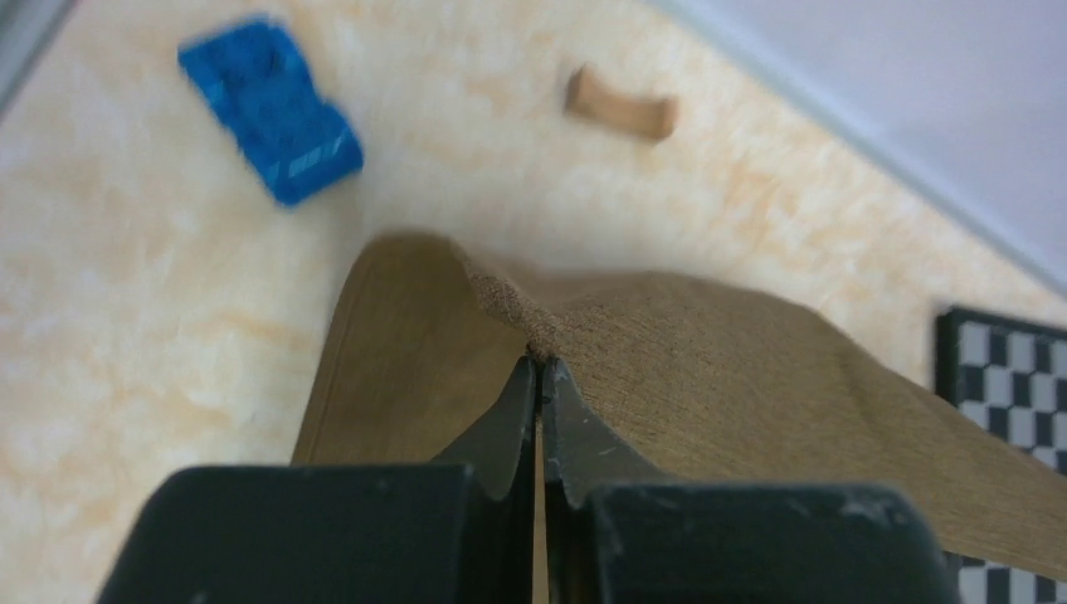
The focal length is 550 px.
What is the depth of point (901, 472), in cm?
31.4
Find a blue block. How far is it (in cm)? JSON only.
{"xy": [272, 103], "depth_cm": 27.5}
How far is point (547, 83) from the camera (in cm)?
37.3
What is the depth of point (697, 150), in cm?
41.8
